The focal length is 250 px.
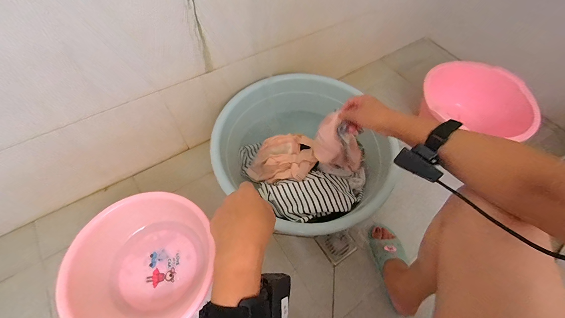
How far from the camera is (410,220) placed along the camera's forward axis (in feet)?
2.825

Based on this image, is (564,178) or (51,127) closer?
(564,178)

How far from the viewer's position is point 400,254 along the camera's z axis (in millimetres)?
724

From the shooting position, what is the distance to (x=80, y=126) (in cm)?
63.6

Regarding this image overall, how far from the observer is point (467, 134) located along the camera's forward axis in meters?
0.367

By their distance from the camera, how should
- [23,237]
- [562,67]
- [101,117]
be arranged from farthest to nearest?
[562,67], [23,237], [101,117]

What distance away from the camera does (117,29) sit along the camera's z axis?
0.522 metres

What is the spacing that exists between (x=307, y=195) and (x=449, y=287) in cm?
36.0

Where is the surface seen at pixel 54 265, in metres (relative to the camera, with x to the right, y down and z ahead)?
(-0.664, 0.311, 0.728)

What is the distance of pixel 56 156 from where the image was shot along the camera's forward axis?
660 millimetres

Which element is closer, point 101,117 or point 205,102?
point 101,117

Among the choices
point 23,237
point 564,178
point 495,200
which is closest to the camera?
point 564,178

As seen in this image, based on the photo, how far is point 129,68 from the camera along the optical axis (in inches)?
23.59

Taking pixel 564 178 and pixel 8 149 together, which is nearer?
pixel 564 178

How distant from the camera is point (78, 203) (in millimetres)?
774

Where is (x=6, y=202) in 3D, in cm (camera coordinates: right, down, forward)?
(-75.8, 11.9, 68.4)

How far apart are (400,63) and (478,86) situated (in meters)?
0.341

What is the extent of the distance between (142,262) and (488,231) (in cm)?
82.3

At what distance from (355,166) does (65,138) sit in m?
0.752

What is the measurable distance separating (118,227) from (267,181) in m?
0.450

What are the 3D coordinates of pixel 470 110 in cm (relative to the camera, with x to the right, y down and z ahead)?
(76.4, -19.9, 101.5)

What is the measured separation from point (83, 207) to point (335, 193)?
0.773 m

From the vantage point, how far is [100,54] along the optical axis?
541mm
